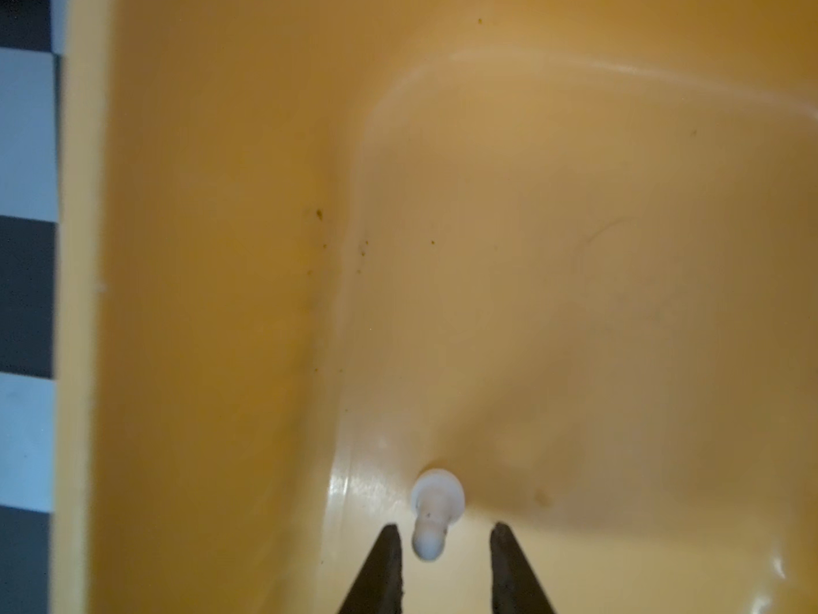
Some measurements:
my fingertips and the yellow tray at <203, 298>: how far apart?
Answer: 73 millimeters
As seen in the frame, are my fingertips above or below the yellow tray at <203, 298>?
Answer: below
